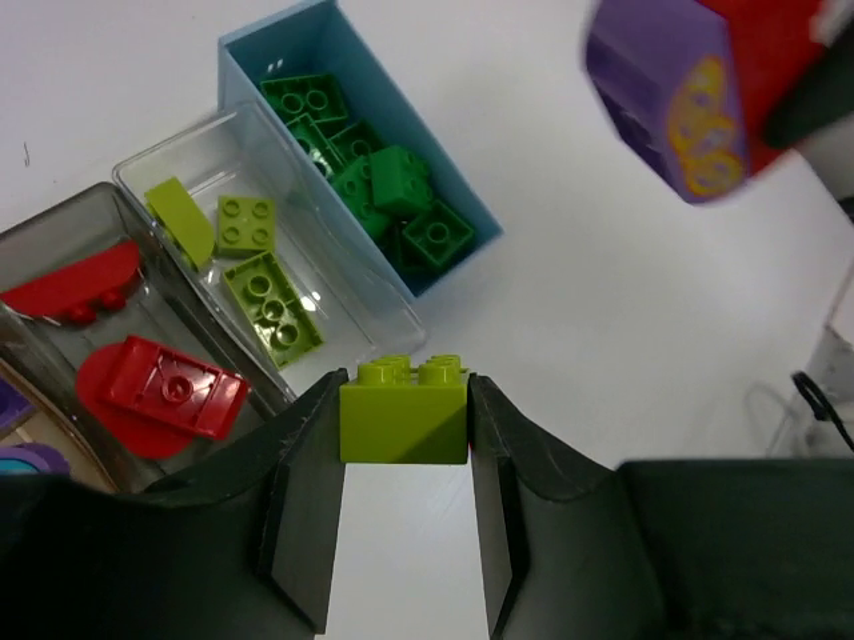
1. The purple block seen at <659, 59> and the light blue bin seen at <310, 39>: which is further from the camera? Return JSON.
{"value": "light blue bin"}
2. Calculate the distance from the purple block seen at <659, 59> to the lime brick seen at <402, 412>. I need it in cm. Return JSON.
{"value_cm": 10}
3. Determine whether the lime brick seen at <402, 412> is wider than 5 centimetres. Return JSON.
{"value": false}
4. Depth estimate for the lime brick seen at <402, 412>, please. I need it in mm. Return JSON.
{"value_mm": 128}
